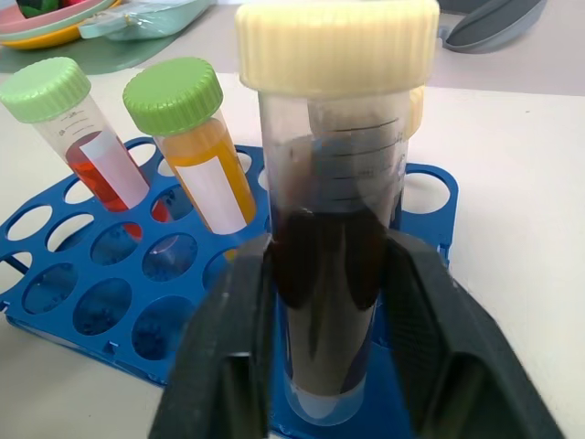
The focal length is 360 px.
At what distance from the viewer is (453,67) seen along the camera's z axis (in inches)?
12.33

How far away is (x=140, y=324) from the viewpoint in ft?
0.498

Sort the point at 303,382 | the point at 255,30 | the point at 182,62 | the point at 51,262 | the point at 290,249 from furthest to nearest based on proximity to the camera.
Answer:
1. the point at 51,262
2. the point at 182,62
3. the point at 303,382
4. the point at 290,249
5. the point at 255,30

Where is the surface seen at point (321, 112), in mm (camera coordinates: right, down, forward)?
(6, -18, 62)

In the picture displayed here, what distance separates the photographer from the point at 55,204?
8.35 inches

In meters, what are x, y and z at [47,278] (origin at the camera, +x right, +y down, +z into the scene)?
(-0.124, 0.031, 0.183)

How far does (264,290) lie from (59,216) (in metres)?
0.184

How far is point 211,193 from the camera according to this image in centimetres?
15.8

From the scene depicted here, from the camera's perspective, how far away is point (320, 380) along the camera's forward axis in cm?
10.3

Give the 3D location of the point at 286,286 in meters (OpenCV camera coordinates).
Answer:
(0.000, 0.017, 0.088)

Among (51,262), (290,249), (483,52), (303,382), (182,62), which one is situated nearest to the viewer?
(290,249)

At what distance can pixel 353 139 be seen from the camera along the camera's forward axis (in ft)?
0.211

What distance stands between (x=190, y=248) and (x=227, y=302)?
0.405 feet

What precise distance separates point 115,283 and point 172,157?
0.230ft

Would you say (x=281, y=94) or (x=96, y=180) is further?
(x=96, y=180)

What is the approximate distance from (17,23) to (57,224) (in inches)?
16.95

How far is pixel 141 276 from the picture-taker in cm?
16.5

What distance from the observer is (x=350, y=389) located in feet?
0.356

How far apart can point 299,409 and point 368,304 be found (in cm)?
5.8

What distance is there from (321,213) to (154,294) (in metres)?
0.113

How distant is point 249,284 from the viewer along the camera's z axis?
2.67 inches

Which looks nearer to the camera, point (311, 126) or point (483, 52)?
point (311, 126)
